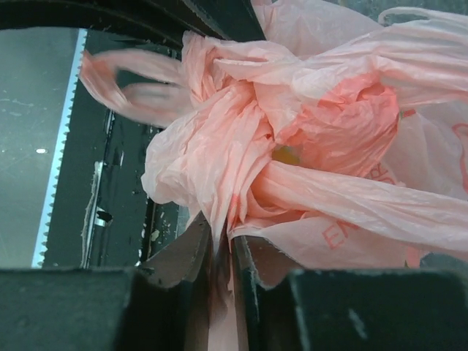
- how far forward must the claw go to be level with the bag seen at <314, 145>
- 0.3 in
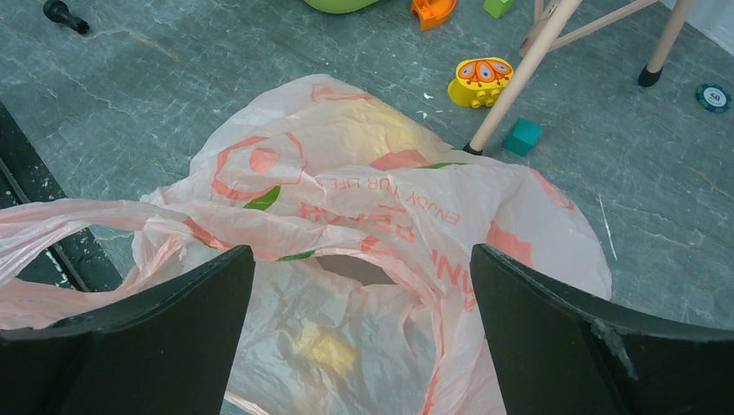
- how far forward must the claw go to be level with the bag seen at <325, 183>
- 3.3 in
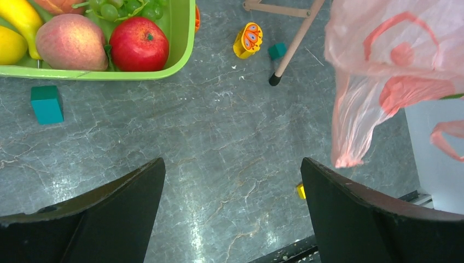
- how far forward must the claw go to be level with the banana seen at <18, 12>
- 7.8 in
